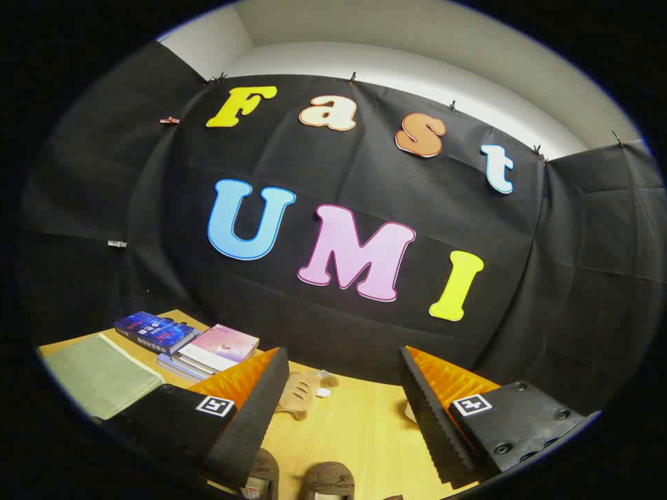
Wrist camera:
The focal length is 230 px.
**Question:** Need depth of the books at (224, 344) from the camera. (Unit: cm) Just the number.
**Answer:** 55.3

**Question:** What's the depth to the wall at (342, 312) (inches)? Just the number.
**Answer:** 29.8

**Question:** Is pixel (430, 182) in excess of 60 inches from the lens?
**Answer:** No

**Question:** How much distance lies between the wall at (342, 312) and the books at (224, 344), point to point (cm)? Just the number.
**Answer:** 41.0

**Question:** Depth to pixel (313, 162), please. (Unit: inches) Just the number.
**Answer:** 30.2

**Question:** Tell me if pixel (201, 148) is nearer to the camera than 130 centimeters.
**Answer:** Yes

